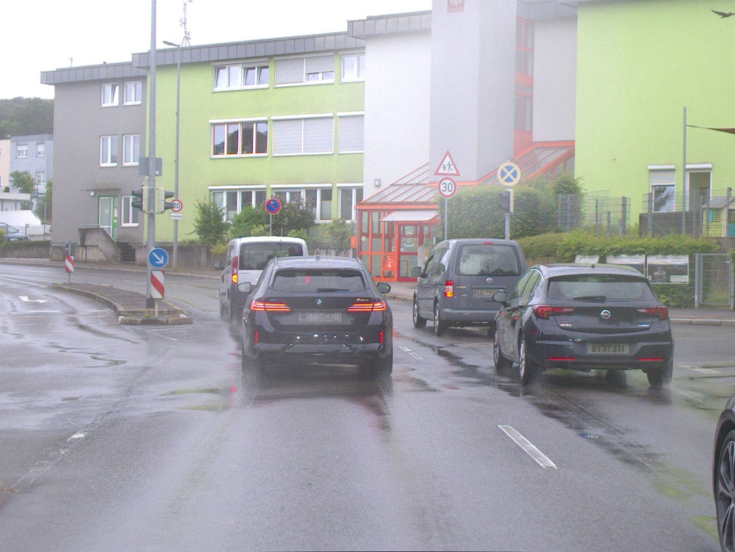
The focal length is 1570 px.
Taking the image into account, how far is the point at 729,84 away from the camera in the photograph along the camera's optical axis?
181 feet

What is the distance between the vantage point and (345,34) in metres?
71.9

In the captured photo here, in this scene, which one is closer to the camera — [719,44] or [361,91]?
[719,44]

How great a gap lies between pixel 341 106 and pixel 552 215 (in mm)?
26290

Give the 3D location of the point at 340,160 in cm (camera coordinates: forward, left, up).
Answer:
(7268, 127, 527)

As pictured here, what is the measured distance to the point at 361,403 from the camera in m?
16.2

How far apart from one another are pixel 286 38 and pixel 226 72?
170 inches

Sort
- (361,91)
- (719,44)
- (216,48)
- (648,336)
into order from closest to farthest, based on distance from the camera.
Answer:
(648,336) → (719,44) → (361,91) → (216,48)

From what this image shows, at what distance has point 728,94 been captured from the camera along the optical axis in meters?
55.0

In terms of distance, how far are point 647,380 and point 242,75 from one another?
60.8 metres

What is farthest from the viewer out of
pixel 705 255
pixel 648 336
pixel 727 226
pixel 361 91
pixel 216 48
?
pixel 216 48

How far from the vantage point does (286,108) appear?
74.8 meters

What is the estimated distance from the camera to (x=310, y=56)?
73755 mm

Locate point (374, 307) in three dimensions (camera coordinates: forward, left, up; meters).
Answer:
(18.74, -0.09, -0.37)

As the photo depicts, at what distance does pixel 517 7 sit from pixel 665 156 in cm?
873

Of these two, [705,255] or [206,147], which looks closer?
[705,255]

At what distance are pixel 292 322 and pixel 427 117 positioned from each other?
48368 millimetres

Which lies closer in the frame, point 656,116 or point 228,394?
point 228,394

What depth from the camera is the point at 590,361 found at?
17.7 m

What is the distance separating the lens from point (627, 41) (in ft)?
189

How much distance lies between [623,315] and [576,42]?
45.6 metres

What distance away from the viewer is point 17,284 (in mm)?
9454

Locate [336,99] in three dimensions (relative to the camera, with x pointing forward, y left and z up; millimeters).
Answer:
(72889, 1443, 8124)
